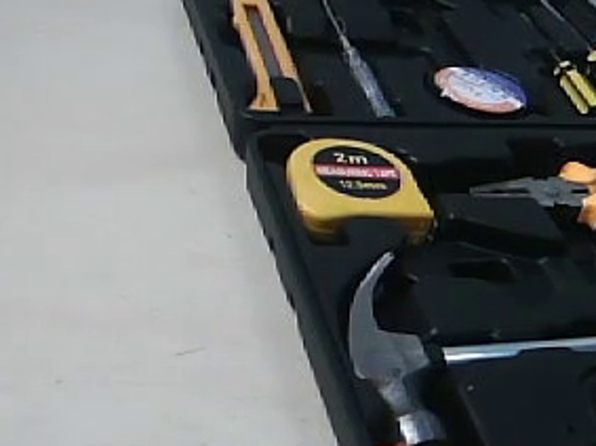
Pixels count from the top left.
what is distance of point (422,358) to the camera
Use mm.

352 mm

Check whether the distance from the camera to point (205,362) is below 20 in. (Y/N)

Y

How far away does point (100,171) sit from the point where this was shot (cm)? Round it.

48 cm

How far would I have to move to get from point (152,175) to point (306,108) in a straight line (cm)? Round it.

8 cm

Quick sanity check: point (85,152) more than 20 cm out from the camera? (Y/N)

Y

